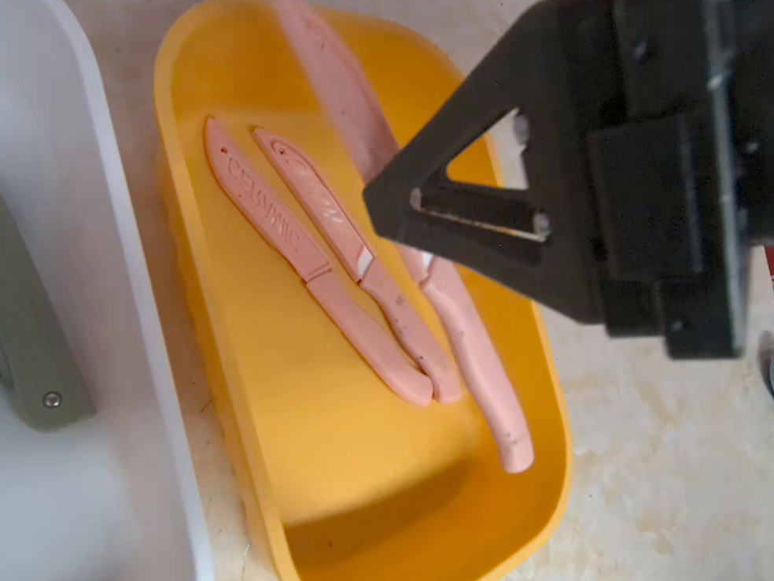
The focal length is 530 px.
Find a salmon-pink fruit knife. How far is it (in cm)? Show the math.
Position in the image: (238, 177)
Opposite edges: (204, 135), (424, 405)
Span in pixels = sqrt((424 - 204)**2 + (405 - 135)**2) = 348 px
Physical span ~ 16.9 cm
Depth = focal length * physical span / span in pixels = 530 * 16.9 / 348 = 25.7 cm
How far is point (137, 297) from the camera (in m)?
0.168
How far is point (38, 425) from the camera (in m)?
0.191
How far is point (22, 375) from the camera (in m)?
0.190
